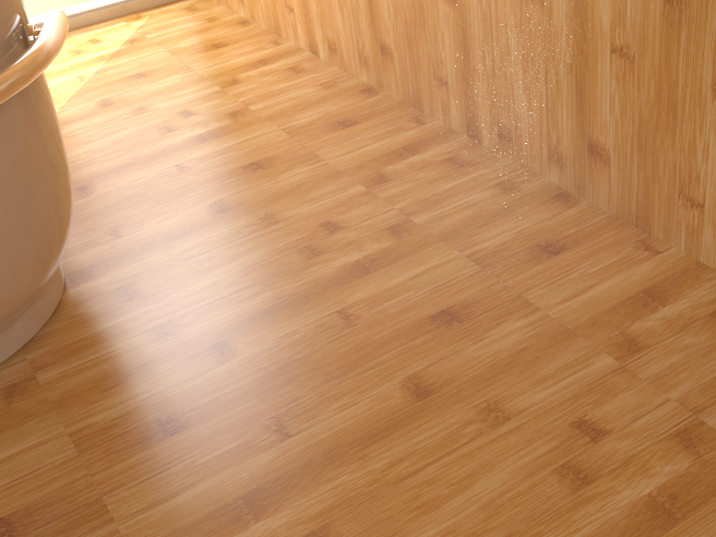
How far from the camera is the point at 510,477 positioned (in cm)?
145

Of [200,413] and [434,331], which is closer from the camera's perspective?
[200,413]

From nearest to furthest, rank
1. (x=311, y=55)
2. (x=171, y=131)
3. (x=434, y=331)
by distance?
(x=434, y=331) → (x=171, y=131) → (x=311, y=55)

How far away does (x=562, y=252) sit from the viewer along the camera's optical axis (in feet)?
6.36

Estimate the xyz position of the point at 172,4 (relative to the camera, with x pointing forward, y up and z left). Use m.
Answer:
(3.65, 0.98, 0.69)

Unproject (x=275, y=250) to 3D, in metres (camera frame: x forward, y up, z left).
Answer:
(2.08, 0.04, 0.18)

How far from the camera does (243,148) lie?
253cm

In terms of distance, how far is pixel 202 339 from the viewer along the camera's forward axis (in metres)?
1.84

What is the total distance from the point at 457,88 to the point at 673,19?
766 mm

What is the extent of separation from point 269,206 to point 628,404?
1.02m

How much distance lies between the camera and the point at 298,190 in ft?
7.54

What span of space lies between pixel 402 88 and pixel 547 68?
0.65m

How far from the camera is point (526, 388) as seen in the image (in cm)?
161

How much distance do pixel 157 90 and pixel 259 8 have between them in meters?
0.55

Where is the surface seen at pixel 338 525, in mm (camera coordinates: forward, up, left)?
(1412, -376, 28)

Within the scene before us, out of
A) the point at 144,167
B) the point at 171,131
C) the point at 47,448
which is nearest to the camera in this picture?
the point at 47,448

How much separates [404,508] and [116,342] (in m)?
0.73

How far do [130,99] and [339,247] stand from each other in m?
1.15

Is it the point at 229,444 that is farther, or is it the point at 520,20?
the point at 520,20

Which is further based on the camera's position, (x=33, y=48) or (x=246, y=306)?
(x=246, y=306)

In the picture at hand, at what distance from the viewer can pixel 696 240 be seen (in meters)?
1.84

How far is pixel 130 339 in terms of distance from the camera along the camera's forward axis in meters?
1.87

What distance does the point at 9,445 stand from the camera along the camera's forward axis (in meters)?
1.66
